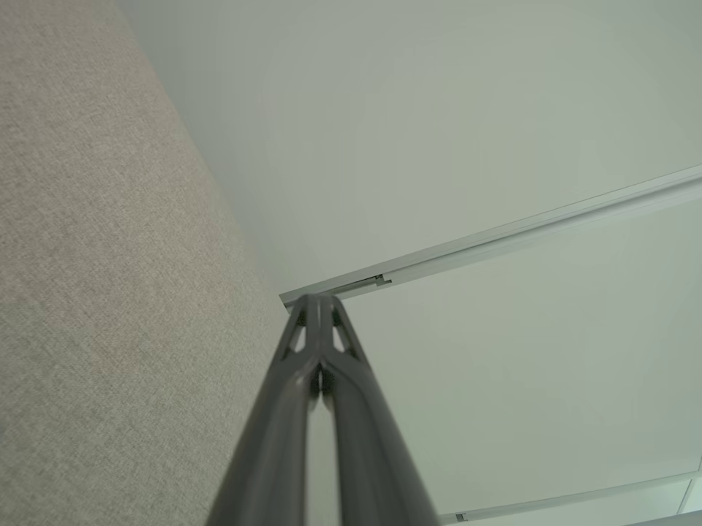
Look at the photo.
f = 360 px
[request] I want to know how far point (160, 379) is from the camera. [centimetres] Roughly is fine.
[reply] approx. 21 cm
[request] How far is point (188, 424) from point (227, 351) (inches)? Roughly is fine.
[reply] approx. 3 in
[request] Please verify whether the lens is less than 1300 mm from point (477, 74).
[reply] yes
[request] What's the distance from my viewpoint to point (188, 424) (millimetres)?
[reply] approx. 220 mm
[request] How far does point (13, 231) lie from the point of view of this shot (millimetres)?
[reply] approx. 147 mm
